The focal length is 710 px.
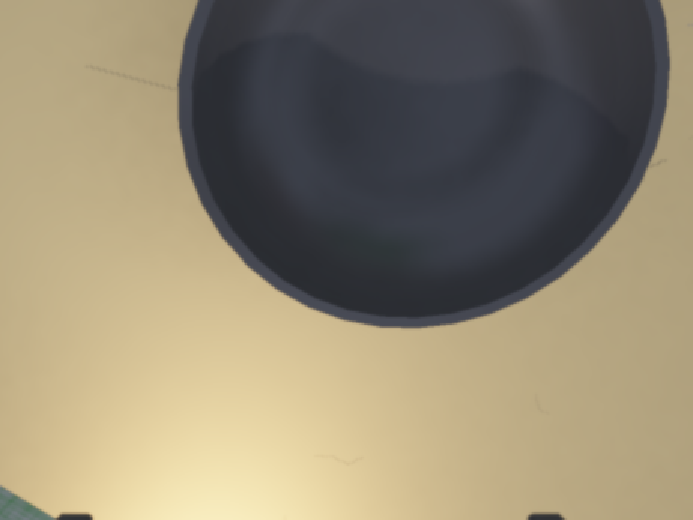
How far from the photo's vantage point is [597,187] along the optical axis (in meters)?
0.172

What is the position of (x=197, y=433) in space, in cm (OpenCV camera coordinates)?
(-4.7, 5.4, 22.1)

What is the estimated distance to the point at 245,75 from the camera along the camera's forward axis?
0.166 m

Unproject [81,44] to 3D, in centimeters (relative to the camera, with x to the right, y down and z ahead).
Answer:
(-6.5, -5.3, 17.0)

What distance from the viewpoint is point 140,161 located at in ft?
0.601

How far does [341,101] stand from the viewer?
177 millimetres

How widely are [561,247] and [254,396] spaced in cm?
10.0

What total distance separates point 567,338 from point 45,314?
15.2 centimetres

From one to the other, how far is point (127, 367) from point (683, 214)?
0.164 meters

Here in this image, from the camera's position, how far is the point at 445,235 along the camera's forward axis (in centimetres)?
18.8

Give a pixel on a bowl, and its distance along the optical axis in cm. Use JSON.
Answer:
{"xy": [423, 93], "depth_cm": 17.7}

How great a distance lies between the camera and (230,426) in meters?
0.220

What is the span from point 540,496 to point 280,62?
165mm

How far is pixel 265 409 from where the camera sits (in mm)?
219

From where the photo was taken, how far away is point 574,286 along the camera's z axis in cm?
20.8
